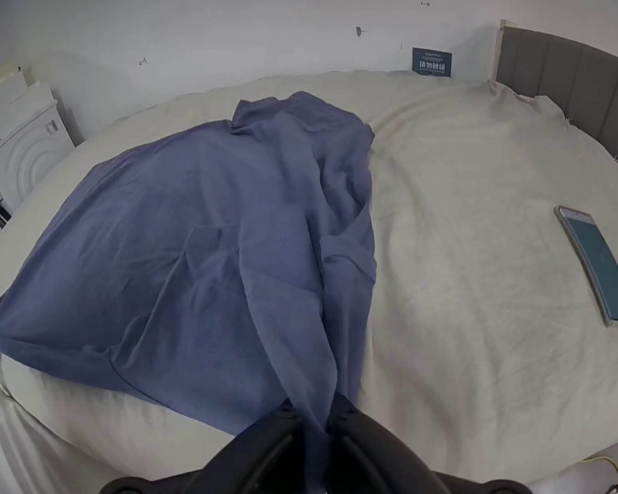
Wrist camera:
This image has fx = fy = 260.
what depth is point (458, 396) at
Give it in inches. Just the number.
4.9
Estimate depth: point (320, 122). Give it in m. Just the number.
0.371
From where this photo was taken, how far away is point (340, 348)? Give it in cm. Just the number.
13.6
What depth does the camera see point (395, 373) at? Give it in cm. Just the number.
14.1
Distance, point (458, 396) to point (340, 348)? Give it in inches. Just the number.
3.3
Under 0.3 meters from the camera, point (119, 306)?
yes
